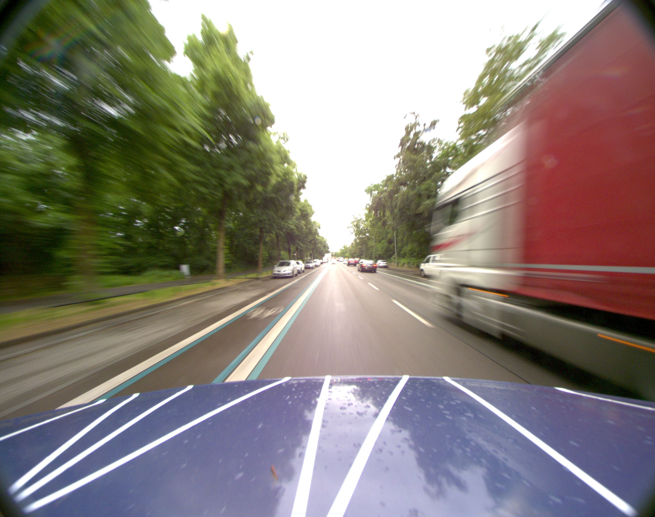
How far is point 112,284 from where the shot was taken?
1312 cm

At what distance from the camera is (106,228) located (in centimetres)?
694

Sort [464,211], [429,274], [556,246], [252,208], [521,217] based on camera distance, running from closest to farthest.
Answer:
1. [556,246]
2. [521,217]
3. [464,211]
4. [429,274]
5. [252,208]

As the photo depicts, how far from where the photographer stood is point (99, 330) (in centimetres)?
567

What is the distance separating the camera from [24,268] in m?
9.63

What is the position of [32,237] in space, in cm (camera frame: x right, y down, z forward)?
(-1200, -96, 933)

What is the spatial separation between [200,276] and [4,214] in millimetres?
13148

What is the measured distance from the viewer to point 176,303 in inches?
342

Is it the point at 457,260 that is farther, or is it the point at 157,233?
the point at 157,233

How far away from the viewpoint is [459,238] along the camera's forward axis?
15.7ft

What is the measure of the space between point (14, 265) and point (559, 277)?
16.2 m

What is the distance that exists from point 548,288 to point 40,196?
3082 centimetres

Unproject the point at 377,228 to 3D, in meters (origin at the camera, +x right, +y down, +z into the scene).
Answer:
(16.01, -10.88, 75.93)

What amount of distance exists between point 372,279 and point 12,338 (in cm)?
1573

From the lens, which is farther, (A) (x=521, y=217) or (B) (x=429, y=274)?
(B) (x=429, y=274)

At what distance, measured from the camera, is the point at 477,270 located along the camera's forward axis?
4.27 meters

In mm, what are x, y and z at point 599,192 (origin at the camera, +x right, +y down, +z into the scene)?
(2702, -685, 2300)

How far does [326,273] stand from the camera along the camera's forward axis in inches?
1028

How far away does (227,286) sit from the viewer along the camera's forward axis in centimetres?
1354

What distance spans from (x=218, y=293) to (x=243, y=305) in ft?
11.9

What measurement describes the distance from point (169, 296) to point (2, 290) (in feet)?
18.2

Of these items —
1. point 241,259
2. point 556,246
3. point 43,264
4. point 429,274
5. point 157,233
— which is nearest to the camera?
point 556,246

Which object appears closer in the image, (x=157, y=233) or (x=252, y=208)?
(x=252, y=208)
